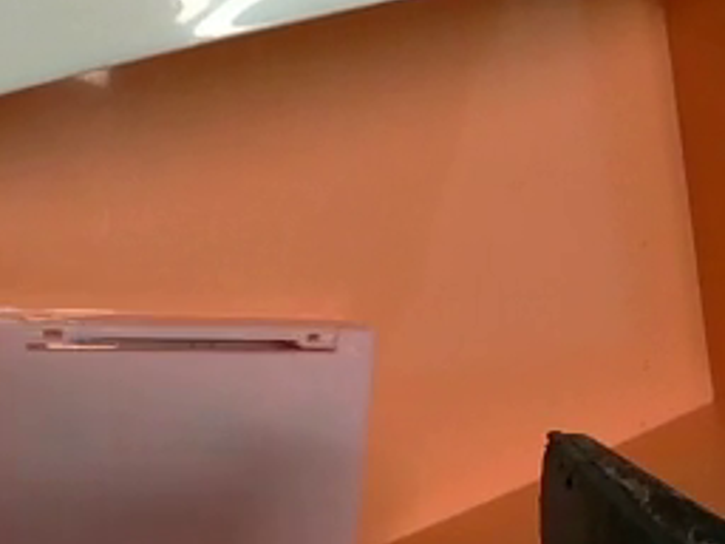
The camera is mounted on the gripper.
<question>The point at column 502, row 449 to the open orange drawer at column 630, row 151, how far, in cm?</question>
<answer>around 7.0 cm</answer>
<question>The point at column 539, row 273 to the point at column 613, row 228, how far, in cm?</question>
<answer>around 2.1 cm</answer>
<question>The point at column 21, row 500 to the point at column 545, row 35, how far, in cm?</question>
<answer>around 13.9 cm</answer>
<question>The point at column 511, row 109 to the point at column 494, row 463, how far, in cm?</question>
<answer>around 7.5 cm</answer>
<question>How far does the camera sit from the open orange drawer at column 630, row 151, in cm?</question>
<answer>around 24.8 cm</answer>
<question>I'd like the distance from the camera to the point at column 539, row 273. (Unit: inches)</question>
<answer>around 9.5 in</answer>
